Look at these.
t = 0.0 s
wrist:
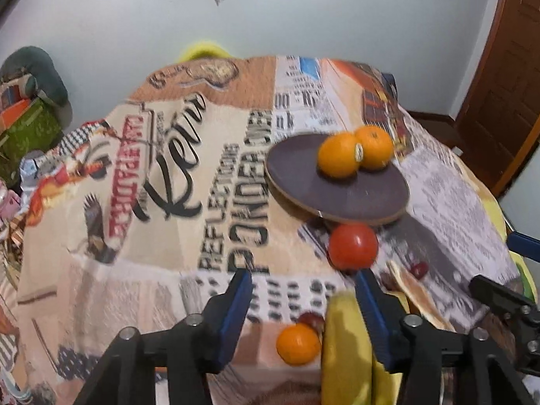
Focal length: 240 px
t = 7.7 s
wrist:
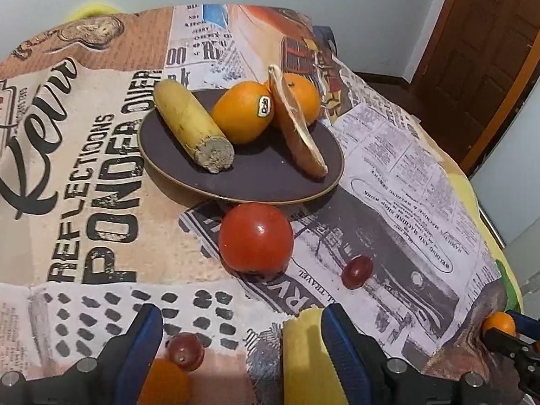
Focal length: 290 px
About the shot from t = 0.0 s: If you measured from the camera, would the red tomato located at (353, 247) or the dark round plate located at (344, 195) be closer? the red tomato
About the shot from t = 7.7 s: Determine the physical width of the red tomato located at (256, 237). 47 millimetres
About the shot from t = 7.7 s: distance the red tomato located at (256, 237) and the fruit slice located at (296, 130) 110 millimetres
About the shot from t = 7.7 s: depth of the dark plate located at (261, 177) 240 millimetres
